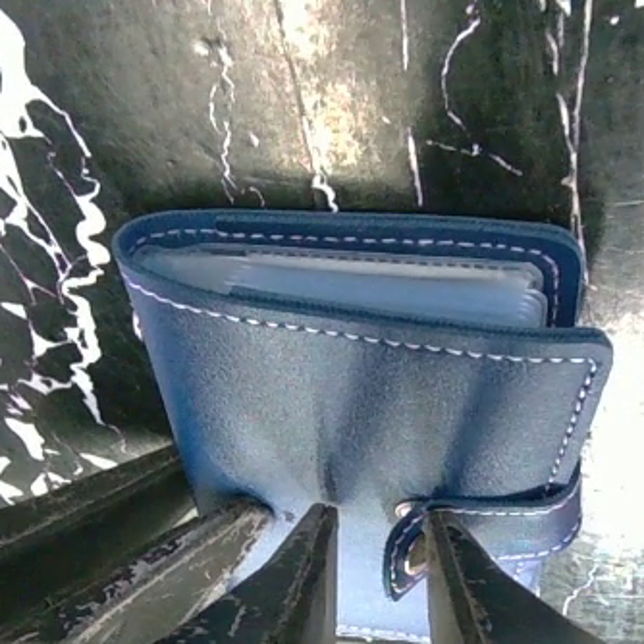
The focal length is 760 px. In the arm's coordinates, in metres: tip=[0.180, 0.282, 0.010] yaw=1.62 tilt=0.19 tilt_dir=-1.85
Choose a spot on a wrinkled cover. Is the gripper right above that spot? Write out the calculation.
Wrinkled cover: pixel (380, 529)
Where the gripper would land: (384, 530)
Offset right in the picture ≈ -0.001 m
Offset up in the picture ≈ 0.000 m
Picture right, in the arm's axes = (cos(yaw), sin(yaw)) = (cos(1.62), sin(1.62)) = (-0.049, 0.999)
Picture up, in the arm's axes = (-sin(yaw), cos(yaw)) = (-0.999, -0.049)
Move = offset right * picture right + offset up * picture up = -0.001 * (-0.049, 0.999) + 0.000 * (-0.999, -0.049) = (0.000, -0.001) m
Target = tip + move = (0.180, 0.282) + (0.000, -0.001) = (0.180, 0.281) m
Distance to move = sqrt(0.000^2 + (-0.001)^2) = 0.001 m
Lined up (within 0.02 m)? 0.001 < 0.02, so yes
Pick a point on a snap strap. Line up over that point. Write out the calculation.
Snap strap: pixel (492, 525)
Where the gripper would land: (384, 530)
Offset right in the picture ≈ 0.020 m
Offset up in the picture ≈ 0.008 m
Picture right, in the arm's axes = (cos(yaw), sin(yaw)) = (cos(1.62), sin(1.62)) = (-0.049, 0.999)
Picture up, in the arm's axes = (-sin(yaw), cos(yaw)) = (-0.999, -0.049)
Move = offset right * picture right + offset up * picture up = 0.020 * (-0.049, 0.999) + 0.008 * (-0.999, -0.049) = (-0.009, 0.020) m
Target = tip + move = (0.180, 0.282) + (-0.009, 0.020) = (0.171, 0.302) m
Distance to move = sqrt((-0.009)^2 + 0.020^2) = 0.022 m
Lined up before the move (within 0.02 m)? 0.022 >= 0.02, so no
